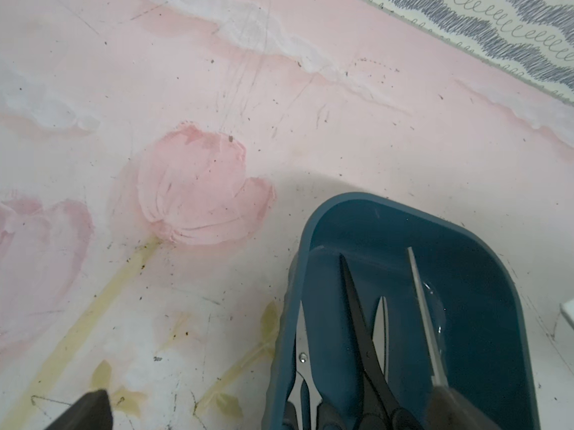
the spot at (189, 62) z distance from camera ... 13.0 in.
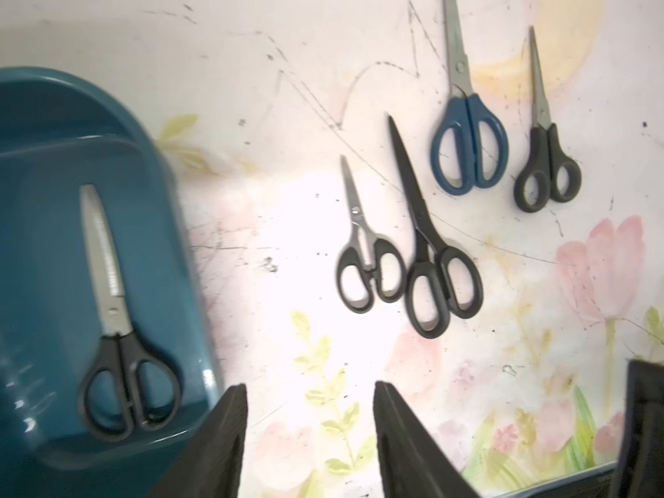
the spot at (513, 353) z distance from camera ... 11.1 in.
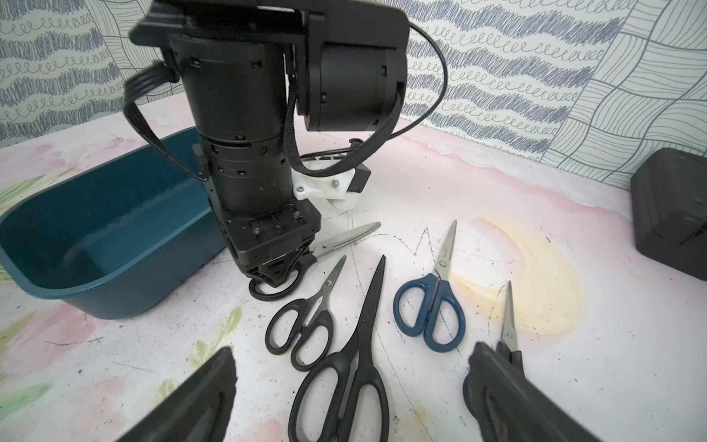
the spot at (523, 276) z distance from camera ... 11.0 in.
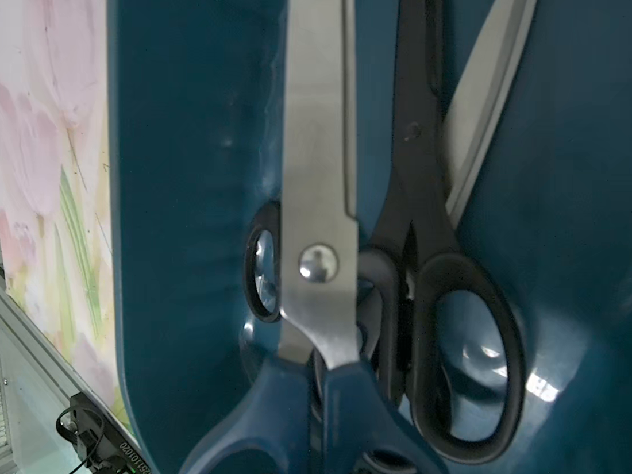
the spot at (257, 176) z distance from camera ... 7.0 in.
